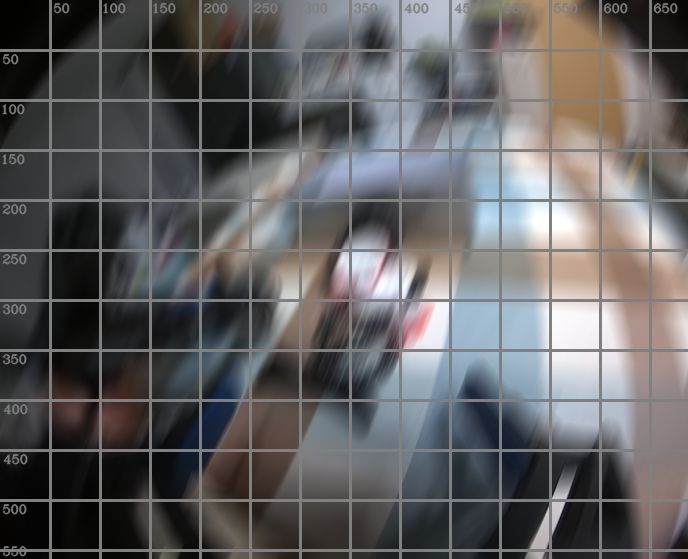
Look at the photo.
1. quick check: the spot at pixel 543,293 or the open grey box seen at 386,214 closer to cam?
the spot at pixel 543,293
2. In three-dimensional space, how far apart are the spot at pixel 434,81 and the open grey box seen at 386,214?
about 78.7in
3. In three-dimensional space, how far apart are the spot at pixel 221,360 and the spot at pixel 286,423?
about 3.9in
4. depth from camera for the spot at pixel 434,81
about 54.4in
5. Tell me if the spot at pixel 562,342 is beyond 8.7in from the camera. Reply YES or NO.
NO
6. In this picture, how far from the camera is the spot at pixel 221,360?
about 8.4in
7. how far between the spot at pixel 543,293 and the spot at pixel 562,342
about 1.6in
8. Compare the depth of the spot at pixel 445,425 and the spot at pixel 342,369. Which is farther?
the spot at pixel 342,369
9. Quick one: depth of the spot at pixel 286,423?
about 6.0in
